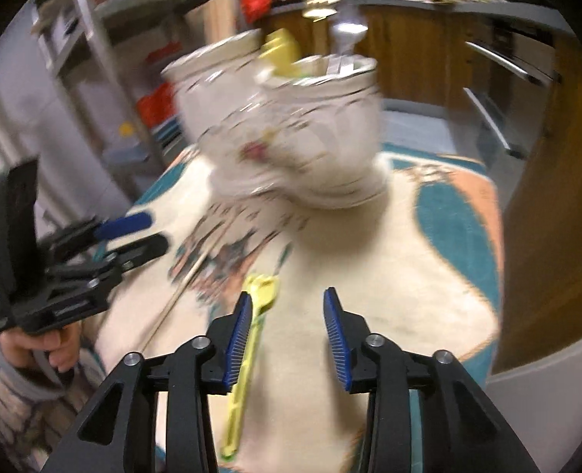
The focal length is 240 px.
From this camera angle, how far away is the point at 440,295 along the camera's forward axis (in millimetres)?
138

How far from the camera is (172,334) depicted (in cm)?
16.1

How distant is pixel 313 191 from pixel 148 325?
18.3 cm

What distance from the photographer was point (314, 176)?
171 millimetres

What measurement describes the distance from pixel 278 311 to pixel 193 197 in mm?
178

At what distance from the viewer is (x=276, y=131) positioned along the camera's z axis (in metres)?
0.15

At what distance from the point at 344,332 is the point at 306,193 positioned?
131 mm

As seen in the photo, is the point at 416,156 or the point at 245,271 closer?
the point at 245,271

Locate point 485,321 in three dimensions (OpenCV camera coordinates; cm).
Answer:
(13.6, 5.9, 11.6)

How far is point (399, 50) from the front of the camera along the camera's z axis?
951 millimetres

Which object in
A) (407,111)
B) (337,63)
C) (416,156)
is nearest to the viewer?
(337,63)

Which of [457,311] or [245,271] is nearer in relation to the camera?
[457,311]

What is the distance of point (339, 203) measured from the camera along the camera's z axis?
181 millimetres

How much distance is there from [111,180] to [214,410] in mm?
861

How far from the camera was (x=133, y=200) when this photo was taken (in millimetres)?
764

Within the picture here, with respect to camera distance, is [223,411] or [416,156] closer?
[223,411]

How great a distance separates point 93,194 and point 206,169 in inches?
25.67

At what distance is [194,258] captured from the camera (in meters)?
0.21

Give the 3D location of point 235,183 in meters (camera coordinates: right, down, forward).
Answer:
(-0.052, -0.050, 0.217)

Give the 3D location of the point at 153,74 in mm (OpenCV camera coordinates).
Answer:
(-516, -613, 621)

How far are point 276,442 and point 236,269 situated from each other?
13.6 centimetres

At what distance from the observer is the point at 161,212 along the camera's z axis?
26.0 centimetres

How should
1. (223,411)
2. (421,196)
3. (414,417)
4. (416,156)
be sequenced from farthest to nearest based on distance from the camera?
(416,156) → (421,196) → (223,411) → (414,417)
